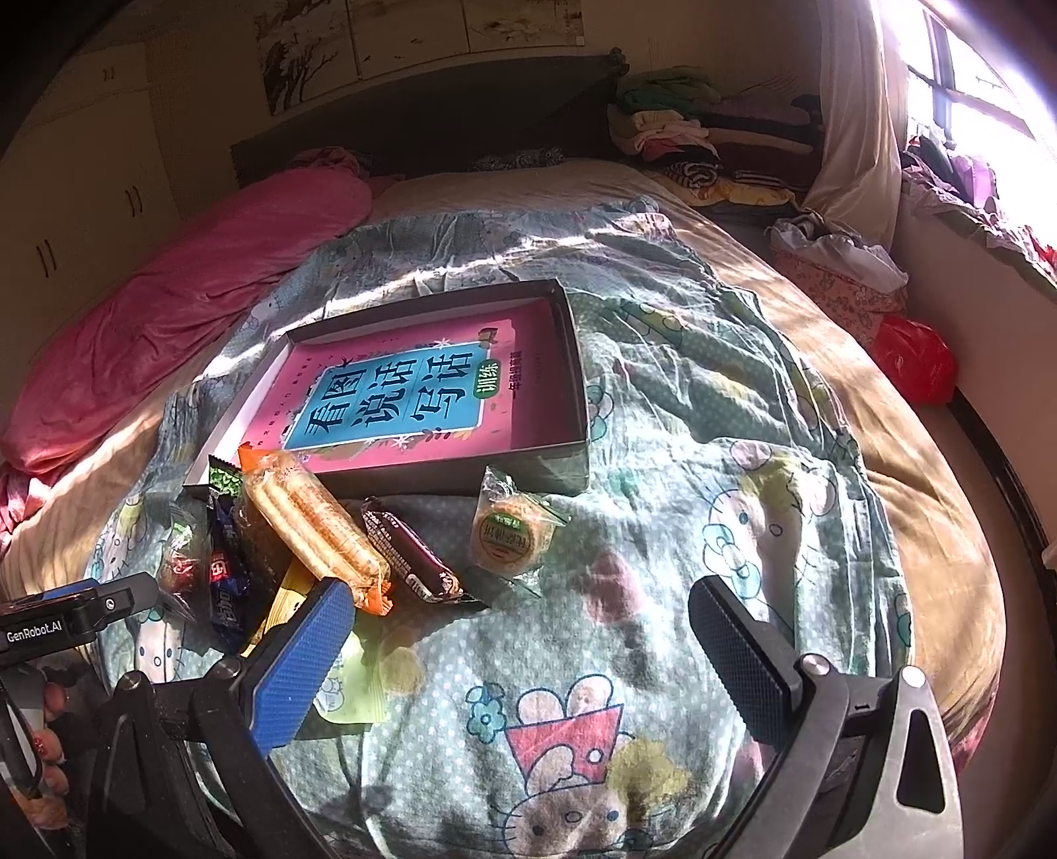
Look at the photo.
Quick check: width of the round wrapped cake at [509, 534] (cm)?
4.0cm
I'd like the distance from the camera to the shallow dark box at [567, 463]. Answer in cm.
21.3cm
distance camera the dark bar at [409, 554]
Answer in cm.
18.7cm
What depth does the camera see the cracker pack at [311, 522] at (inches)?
6.6in
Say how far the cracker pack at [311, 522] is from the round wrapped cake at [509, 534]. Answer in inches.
3.7in
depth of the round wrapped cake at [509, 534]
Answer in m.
0.192m
